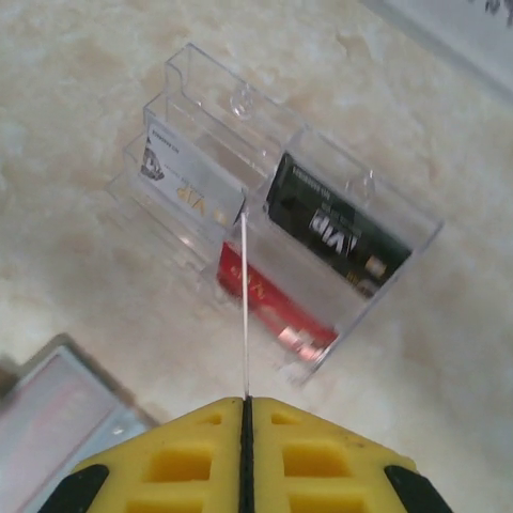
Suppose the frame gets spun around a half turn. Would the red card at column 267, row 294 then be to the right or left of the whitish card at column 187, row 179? left
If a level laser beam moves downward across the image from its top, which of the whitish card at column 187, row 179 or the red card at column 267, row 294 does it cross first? the whitish card
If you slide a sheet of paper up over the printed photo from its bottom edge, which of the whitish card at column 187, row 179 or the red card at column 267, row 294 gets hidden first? the red card
